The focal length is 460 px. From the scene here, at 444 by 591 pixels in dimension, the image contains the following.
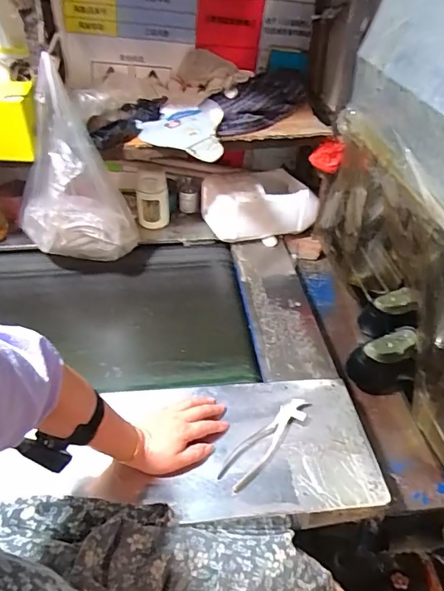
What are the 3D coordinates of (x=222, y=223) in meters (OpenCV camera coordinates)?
(0.001, -0.177, 1.146)

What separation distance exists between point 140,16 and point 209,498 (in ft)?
3.208

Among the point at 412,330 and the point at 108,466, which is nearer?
the point at 108,466

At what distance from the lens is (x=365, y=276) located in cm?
112.6

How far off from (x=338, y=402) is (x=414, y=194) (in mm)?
367

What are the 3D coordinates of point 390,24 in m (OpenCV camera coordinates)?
(0.302, -0.485, 0.829)

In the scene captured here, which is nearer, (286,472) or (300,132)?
(286,472)

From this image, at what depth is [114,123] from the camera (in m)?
0.957

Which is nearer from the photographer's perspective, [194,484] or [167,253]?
[194,484]

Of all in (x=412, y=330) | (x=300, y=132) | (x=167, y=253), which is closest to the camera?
(x=412, y=330)

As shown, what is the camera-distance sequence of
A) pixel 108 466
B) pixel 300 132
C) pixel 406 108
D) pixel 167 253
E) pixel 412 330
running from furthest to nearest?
pixel 167 253 → pixel 300 132 → pixel 412 330 → pixel 406 108 → pixel 108 466

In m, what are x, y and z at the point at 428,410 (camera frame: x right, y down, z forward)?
(0.373, 0.207, 0.836)

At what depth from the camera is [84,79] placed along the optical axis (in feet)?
3.544

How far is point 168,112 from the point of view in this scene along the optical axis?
1002 mm

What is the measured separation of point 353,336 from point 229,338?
27.9 centimetres

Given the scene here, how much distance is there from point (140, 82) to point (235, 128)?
1.006ft

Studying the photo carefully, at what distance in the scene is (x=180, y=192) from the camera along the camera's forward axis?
1223 mm

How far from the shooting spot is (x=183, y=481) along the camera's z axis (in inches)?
26.09

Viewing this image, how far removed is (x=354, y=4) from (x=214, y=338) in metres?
0.689

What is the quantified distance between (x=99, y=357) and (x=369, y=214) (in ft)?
1.997

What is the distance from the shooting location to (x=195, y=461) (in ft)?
2.205

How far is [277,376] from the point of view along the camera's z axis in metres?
0.807

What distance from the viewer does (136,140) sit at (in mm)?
949
